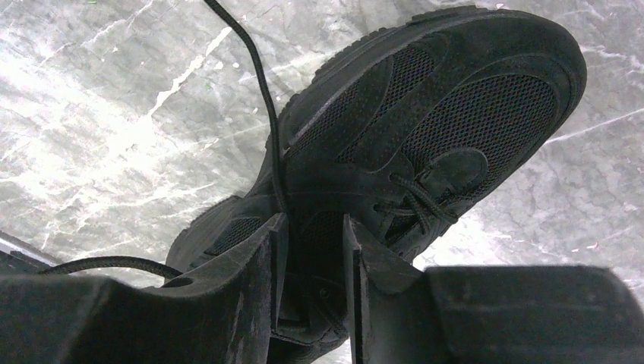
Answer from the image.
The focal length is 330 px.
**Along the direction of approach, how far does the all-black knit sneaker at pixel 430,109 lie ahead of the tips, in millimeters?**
30

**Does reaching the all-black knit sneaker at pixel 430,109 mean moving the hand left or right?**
right

